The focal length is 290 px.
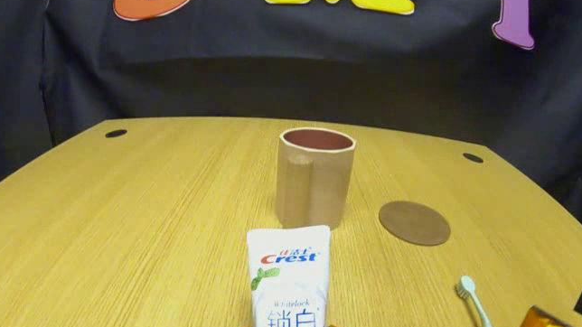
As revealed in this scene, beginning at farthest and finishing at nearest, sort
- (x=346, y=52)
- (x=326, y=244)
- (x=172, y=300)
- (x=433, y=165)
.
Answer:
1. (x=346, y=52)
2. (x=433, y=165)
3. (x=172, y=300)
4. (x=326, y=244)

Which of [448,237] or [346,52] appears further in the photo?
[346,52]

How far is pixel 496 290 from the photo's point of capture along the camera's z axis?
0.693 ft

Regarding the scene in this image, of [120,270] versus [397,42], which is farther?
[397,42]

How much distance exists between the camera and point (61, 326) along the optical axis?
0.140 metres

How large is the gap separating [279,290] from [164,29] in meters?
0.740

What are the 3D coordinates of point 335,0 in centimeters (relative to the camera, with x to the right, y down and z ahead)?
(10.0, -44.6, 57.7)

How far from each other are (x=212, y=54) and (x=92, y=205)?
1.619 feet

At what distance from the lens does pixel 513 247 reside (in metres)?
0.280

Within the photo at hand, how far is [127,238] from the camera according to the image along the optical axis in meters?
0.258

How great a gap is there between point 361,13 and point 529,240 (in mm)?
619

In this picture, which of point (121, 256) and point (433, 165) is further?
point (433, 165)

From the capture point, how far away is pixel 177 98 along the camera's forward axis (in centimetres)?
69.2

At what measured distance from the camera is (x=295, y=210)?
272 mm

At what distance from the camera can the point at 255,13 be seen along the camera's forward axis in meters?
0.600

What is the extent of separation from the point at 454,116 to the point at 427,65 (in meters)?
0.170

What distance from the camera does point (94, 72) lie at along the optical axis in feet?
2.103

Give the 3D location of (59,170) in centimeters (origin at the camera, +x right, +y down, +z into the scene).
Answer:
(-41.6, -1.3, 40.0)

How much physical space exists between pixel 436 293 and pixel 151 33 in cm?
81.6

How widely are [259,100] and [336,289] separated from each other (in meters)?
0.571

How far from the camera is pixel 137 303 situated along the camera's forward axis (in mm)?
183

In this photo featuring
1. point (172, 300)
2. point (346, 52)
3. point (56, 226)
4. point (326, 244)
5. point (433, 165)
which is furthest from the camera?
point (346, 52)

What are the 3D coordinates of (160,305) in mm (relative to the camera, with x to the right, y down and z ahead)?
(-105, 122, 185)
